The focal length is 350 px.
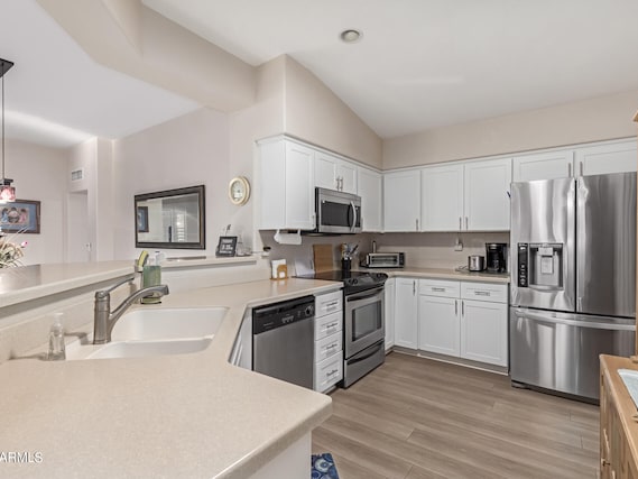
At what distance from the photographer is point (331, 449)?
83.1 inches

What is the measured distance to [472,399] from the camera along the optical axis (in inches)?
107

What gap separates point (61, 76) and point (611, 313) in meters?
5.07

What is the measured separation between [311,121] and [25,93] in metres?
2.99

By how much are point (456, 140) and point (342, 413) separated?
121 inches

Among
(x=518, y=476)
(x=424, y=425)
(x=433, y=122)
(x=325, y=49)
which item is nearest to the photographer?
(x=518, y=476)

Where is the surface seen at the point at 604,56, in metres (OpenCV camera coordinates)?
(2.21, -1.41, 2.65)

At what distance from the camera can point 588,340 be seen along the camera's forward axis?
8.74 ft

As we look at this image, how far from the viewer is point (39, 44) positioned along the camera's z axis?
2700 mm

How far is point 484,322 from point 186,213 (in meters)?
3.40

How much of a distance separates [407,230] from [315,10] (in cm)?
259

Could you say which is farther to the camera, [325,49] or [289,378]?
[325,49]

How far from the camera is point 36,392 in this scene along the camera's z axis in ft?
2.57

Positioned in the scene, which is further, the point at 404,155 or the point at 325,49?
the point at 404,155

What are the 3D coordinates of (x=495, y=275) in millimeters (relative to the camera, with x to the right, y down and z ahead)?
(1763, 359, 3438)

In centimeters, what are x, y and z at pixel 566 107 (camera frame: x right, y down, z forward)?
(238, -127, 329)

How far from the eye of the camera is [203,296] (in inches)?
88.9

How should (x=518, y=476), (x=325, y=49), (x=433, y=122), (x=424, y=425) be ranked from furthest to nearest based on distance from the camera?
(x=433, y=122) > (x=325, y=49) > (x=424, y=425) > (x=518, y=476)

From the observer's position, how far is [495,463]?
6.39ft

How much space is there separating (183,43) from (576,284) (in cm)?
351

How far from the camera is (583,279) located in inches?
106

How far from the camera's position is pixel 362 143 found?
401 cm
